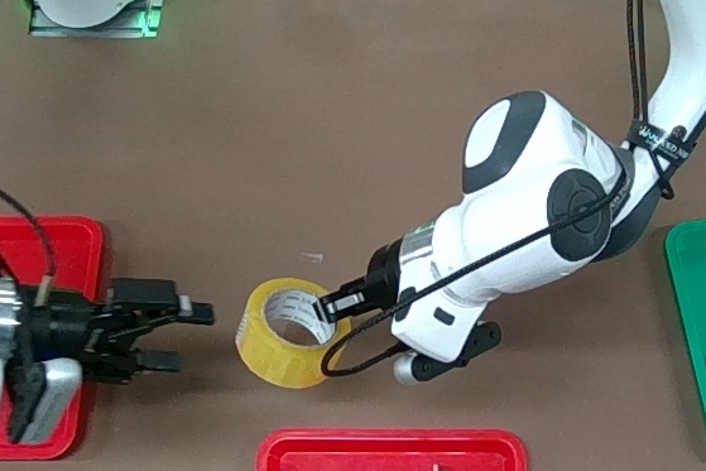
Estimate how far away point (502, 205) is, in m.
0.64
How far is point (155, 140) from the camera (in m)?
1.21
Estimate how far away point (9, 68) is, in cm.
125.4
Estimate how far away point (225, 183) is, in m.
1.19
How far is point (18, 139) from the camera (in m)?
1.21
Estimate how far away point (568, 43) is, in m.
1.26
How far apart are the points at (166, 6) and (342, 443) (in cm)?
75.0
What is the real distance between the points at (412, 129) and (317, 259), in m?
0.25
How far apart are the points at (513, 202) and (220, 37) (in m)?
0.81
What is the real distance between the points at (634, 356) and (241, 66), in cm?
72.3
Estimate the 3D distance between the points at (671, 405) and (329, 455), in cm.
45.1
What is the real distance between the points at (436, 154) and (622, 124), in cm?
27.9
